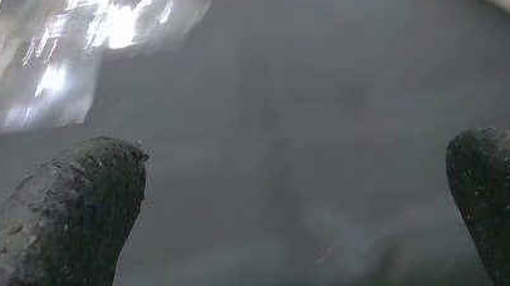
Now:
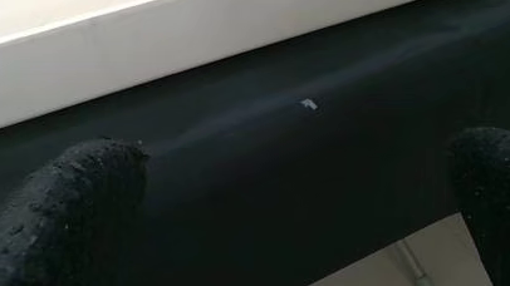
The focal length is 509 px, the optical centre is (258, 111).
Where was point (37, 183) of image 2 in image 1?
on the gripper
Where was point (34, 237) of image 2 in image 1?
on the gripper
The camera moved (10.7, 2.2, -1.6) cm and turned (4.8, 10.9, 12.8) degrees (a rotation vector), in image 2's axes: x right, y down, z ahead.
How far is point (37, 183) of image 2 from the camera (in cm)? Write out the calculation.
In image 1: it moves with the camera, so can't triangulate
Estimated depth ≈ 7.2 cm
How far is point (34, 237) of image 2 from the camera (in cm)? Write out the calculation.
In image 1: it moves with the camera, so can't triangulate
Estimated depth ≈ 6.3 cm
